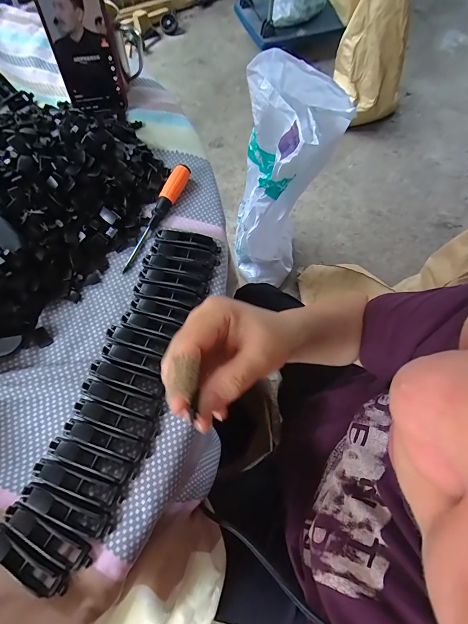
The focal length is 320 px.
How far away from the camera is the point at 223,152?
5.331ft

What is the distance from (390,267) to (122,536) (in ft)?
4.600

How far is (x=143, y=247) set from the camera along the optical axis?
1.231 ft

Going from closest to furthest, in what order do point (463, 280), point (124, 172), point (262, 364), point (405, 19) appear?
1. point (262, 364)
2. point (124, 172)
3. point (463, 280)
4. point (405, 19)

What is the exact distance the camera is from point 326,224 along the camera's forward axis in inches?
56.77

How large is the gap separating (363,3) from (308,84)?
29.88 inches

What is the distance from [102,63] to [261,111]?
0.459 metres

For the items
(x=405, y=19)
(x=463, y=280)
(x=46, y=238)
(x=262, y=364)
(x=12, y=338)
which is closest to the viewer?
(x=262, y=364)

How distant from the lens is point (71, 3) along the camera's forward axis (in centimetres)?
38.7

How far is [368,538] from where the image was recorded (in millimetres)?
246

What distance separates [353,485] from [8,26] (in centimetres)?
89.1

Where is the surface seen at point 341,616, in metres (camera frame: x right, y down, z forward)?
(0.073, 0.206, 0.218)

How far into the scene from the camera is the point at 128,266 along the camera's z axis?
0.365 meters

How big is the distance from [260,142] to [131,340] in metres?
0.774

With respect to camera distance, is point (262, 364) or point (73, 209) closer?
point (262, 364)

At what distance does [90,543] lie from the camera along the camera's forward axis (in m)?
0.252

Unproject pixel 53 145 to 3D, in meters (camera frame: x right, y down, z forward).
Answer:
(-0.205, -0.189, 0.365)

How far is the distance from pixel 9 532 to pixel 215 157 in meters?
1.658

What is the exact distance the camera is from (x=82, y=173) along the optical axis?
36.6cm

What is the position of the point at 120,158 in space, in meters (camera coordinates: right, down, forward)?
(-0.142, -0.193, 0.403)

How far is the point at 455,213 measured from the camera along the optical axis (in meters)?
1.488

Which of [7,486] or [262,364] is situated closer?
[262,364]
